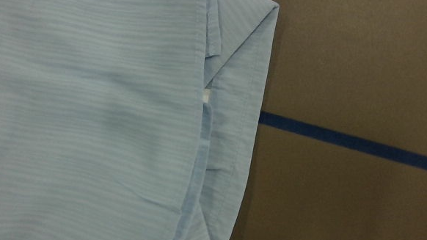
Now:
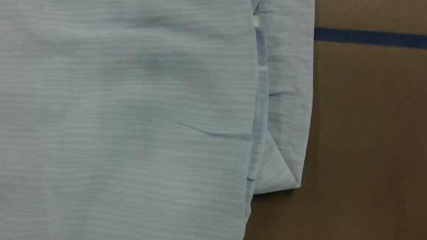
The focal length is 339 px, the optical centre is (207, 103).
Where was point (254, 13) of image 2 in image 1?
[207, 87]
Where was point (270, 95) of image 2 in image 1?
[208, 170]
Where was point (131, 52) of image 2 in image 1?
[81, 103]
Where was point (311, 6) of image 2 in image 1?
[260, 91]
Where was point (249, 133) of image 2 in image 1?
[179, 207]
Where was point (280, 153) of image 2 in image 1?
[208, 229]
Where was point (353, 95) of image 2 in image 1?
[285, 183]
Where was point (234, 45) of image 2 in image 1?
[182, 115]
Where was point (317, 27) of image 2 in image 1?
[263, 111]
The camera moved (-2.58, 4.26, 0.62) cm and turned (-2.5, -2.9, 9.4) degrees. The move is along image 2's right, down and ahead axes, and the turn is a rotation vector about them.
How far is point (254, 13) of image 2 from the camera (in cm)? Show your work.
Same point in image 1: (207, 87)
Lens distortion: small
Without the rotation = (207, 87) rotated by (2.5, 2.9, -9.4) degrees = (220, 71)
Parallax in y = 71 - 13 = 58 px
Pixels from centre = 71 - 103 = -32 px
Depth = (focal length × move down - pixels from centre × move ahead) / parallax = (339 × 4.26 - (-32) × 0.62) / 58 = (1444.14 - (-19.84)) / 58 = 1463.98 / 58 = 25.2 cm
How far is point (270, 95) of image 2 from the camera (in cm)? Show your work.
Same point in image 1: (208, 170)
Lens distortion: small
Without the rotation = (208, 170) rotated by (2.5, 2.9, -9.4) degrees = (235, 152)
Parallax in y = 152 - 95 = 57 px
Pixels from centre = 152 - 103 = 49 px
Depth = (focal length × move down - pixels from centre × move ahead) / parallax = (339 × 4.26 - 49 × 0.62) / 57 = (1444.14 - 30.38) / 57 = 1413.76 / 57 = 24.8 cm
